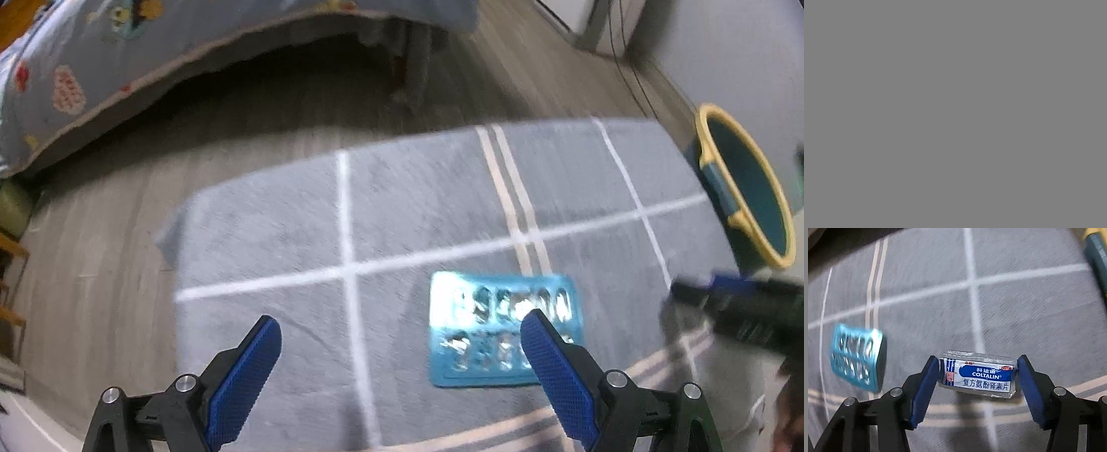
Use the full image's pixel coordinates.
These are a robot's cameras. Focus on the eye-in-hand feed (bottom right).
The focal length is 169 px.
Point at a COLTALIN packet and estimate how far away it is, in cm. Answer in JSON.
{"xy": [980, 376], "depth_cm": 11.1}
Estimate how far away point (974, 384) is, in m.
0.111
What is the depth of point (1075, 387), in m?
0.123
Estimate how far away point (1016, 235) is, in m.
0.167
